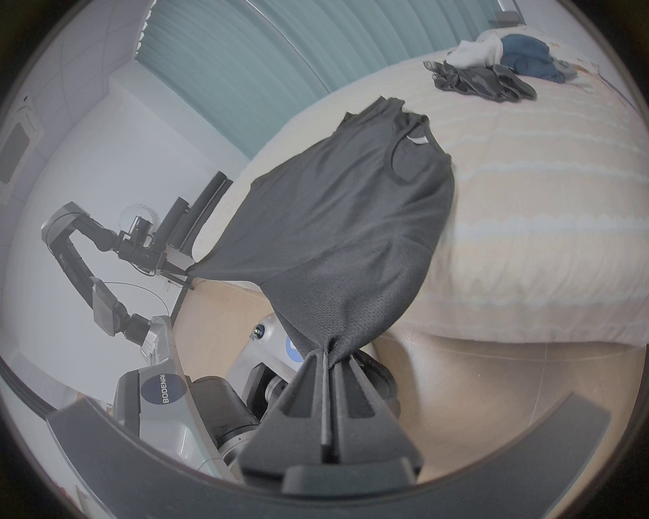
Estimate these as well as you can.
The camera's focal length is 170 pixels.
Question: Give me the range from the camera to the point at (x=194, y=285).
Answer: roughly 209.5 centimetres

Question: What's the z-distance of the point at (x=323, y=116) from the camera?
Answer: roughly 65.9 centimetres

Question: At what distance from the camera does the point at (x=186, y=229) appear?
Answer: roughly 191.8 centimetres

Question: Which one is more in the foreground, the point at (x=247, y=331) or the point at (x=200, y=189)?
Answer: the point at (x=247, y=331)

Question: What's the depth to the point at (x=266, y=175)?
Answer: roughly 57.1 centimetres

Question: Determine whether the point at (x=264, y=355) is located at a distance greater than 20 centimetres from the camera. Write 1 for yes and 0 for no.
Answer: 1

